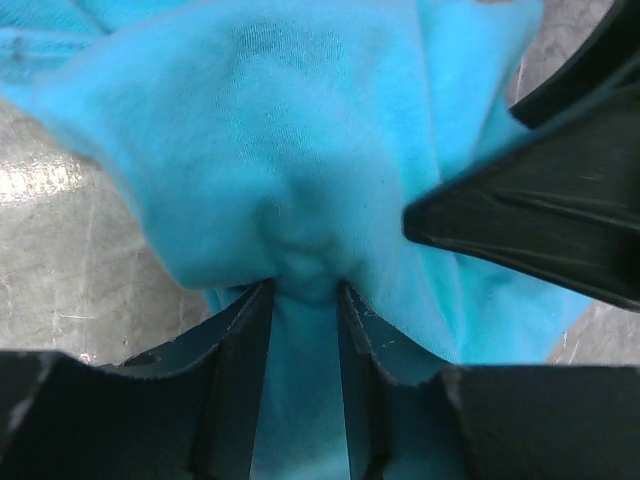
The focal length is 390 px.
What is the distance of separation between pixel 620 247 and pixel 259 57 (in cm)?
13.1

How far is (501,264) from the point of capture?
0.136m

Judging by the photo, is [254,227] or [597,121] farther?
[254,227]

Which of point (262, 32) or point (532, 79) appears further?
point (532, 79)

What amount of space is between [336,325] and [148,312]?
2.70 inches

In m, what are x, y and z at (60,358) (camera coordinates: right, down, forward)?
(-0.025, 0.011, 0.037)

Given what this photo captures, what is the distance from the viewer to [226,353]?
0.085 m

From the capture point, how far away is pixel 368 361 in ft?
0.247

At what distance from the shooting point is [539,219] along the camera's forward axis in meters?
0.126

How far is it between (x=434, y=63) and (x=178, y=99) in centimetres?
9.5

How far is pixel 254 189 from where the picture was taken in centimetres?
13.4

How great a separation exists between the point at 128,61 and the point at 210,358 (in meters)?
0.098

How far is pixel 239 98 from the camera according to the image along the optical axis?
132 mm

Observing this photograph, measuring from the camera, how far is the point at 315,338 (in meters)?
0.148

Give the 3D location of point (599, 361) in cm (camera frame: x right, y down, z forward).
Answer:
(19.4, 8.2, 26.8)

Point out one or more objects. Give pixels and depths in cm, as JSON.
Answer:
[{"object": "turquoise cloth", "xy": [301, 180], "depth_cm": 13.6}]

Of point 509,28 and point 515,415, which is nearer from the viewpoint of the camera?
point 515,415

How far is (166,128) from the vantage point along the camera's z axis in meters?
0.125
